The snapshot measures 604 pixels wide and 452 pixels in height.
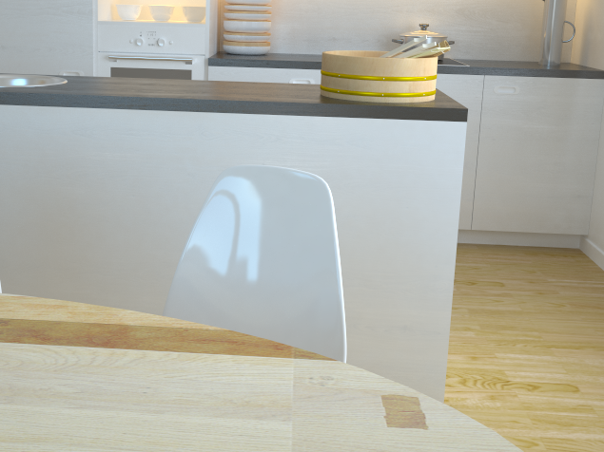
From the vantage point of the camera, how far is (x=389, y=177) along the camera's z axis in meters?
2.59

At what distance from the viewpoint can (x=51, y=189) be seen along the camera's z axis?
2596 millimetres

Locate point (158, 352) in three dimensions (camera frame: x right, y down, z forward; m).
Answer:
(-0.22, 0.19, 1.27)

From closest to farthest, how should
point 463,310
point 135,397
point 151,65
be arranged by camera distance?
point 135,397 → point 463,310 → point 151,65

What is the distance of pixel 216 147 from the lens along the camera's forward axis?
2563mm

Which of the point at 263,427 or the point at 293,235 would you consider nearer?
the point at 263,427

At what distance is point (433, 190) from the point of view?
2598 millimetres

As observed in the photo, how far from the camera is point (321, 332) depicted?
5.75 feet

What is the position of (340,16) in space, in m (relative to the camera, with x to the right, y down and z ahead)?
(0.22, -1.20, 4.78)

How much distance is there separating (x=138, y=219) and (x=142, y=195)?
0.27ft

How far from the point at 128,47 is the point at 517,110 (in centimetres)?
202

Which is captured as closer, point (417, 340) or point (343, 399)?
point (343, 399)

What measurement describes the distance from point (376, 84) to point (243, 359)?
1514 millimetres

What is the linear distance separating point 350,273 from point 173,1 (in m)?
2.68

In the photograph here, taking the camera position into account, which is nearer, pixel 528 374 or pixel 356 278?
pixel 356 278

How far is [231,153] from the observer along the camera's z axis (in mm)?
2567

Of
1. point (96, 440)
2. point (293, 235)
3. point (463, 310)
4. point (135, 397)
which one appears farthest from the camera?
point (463, 310)

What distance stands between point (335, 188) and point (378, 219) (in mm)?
165

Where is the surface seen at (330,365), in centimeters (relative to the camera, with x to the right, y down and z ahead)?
(4, 20, 126)

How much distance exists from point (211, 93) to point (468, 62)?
2314 mm

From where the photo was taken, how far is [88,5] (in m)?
4.19

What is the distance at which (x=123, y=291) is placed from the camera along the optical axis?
8.81ft

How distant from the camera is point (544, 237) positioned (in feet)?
15.1
